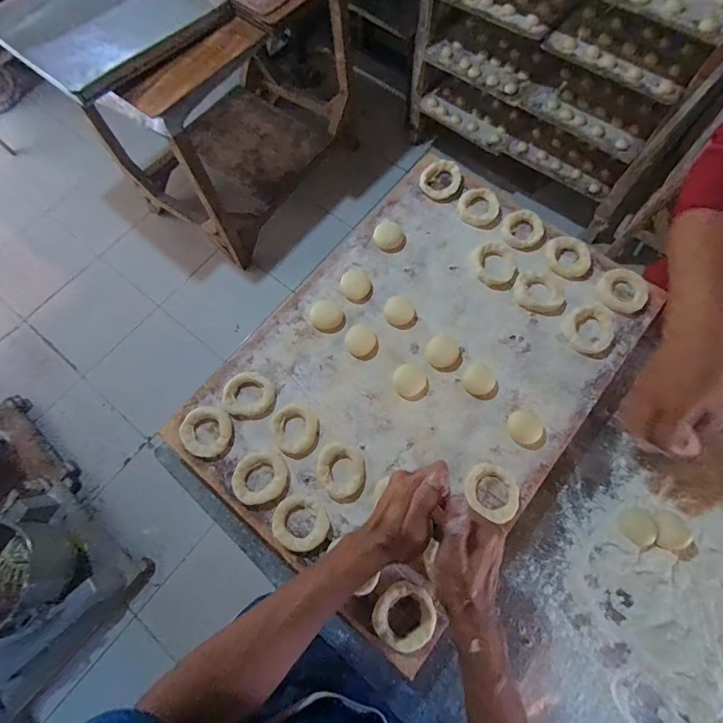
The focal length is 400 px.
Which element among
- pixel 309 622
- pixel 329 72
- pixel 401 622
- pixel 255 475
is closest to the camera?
pixel 309 622

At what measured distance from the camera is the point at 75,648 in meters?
1.294

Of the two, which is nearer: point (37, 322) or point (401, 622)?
point (401, 622)

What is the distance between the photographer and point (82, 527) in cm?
138.1

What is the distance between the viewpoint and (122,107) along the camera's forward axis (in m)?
1.171

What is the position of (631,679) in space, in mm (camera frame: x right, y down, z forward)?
(312, 367, 466)

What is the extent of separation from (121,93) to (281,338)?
1069 millimetres

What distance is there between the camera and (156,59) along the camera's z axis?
114.6 centimetres

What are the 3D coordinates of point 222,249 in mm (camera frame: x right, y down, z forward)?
(-584, -470, 1687)

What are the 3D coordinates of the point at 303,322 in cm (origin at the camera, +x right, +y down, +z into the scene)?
(-8.4, -5.6, 58.7)

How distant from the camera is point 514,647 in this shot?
47.9cm

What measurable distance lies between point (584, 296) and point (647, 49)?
119.5 cm

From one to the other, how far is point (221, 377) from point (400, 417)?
0.253 m

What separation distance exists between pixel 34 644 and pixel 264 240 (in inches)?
61.84

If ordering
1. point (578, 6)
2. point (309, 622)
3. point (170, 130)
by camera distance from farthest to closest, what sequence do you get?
1. point (578, 6)
2. point (170, 130)
3. point (309, 622)

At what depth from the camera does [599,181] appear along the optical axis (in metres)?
1.504

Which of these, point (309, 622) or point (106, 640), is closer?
point (309, 622)

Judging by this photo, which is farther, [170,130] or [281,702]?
[170,130]

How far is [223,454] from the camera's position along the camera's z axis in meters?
0.526

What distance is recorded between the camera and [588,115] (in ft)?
4.465

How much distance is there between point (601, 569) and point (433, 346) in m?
0.350

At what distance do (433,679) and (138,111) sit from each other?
1.522 meters

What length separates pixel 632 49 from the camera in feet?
4.041
